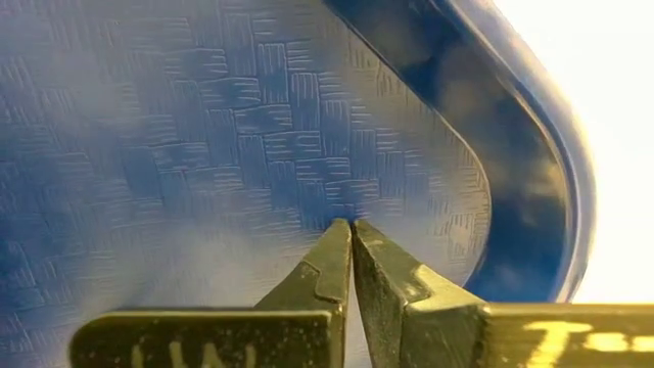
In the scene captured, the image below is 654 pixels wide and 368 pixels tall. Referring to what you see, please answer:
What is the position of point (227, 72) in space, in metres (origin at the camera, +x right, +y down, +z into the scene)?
(-0.029, -0.033, 0.098)

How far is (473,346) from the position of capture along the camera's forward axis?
0.118ft

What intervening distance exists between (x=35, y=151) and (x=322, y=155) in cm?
8.9

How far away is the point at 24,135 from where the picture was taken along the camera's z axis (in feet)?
0.32

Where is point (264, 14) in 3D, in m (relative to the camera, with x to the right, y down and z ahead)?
(-0.016, -0.046, 0.089)

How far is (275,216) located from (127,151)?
5.1cm

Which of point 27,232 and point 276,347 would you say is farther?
point 27,232

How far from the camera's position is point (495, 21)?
9.9 centimetres

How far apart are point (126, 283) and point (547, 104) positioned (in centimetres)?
16.0

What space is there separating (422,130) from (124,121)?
95mm

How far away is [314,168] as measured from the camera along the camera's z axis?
0.364 feet

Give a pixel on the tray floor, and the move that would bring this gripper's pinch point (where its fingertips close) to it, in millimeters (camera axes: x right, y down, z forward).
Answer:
(204, 133), offset (-48, -35, -5)

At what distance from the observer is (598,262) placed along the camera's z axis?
0.456 ft

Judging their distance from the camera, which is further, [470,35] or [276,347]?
[470,35]

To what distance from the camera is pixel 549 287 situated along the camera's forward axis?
5.12 inches

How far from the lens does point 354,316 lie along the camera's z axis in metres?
0.12

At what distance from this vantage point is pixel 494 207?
0.409 ft
